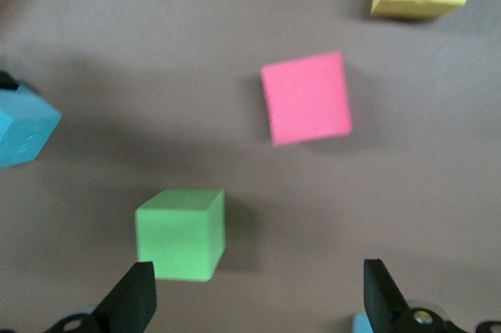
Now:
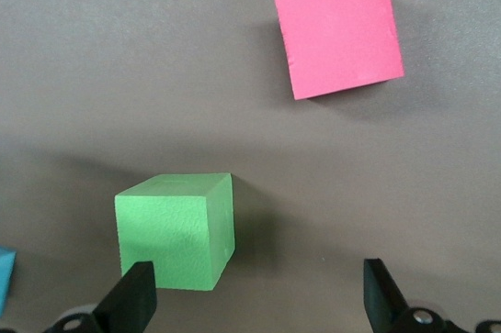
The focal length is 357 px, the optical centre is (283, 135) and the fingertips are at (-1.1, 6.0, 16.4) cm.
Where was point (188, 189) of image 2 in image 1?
[193, 204]
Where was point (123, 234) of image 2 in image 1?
[142, 238]
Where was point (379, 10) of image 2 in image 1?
[336, 85]
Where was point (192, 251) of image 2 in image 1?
[194, 251]
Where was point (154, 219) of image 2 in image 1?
[166, 227]
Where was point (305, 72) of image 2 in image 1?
[283, 126]
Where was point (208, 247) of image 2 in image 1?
[206, 248]
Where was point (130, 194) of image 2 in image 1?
[148, 207]
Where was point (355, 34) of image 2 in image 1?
[318, 101]
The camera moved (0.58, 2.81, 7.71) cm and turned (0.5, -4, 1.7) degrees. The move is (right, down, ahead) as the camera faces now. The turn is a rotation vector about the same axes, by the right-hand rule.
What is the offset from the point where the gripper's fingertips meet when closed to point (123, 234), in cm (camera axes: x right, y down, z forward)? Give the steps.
In image 1: (142, 238)
Lens distortion: small
Corrected for the turn = (142, 238) rotated by (-0.5, 4, -1.7) degrees = (173, 243)
Shift in x = 173 - 123 = 50 px
Pixels from centre = 173 - 283 = -110 px
Depth = (focal length * move right - pixels from centre * move ahead) / shift = (357 * 0.58 - (-110) * 7.71) / 50 = (207.06 - (-848.1)) / 50 = 1055.16 / 50 = 21.1 cm
Right of the camera ~ -9.6 cm
Down from the camera ~ 6.0 cm
Offset = (right, down, depth) - fingertips = (-9.6, 6.0, 21.1) - (-1.1, 6.0, 16.4) = (-8.5, 0.0, 4.7) cm
Is that point where the fingertips would close? no
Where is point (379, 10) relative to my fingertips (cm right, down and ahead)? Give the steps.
In image 1: (336, 85)
Lens distortion: small
Corrected for the turn = (336, 85) rotated by (-0.5, 4, -1.7) degrees = (360, 86)
Shift in y = 86 - 10 = 76 px
Pixels from centre = 86 - 135 = -49 px
Depth = (focal length * move down - pixels from centre * move ahead) / shift = (357 * 2.81 - (-49) * 7.71) / 76 = (1003.17 - (-377.79)) / 76 = 1380.96 / 76 = 18.2 cm
Right of the camera = (x - centre x) * depth / focal length = (379 - 283) * 18.2 / 357 = 4.9 cm
Down from the camera = (y - centre y) * depth / focal length = (10 - 135) * 18.2 / 357 = -6.4 cm
Offset = (right, down, depth) - fingertips = (4.9, -6.4, 18.2) - (-1.1, 6.0, 16.4) = (6.0, -12.4, 1.8) cm
Is that point where the fingertips would close? no
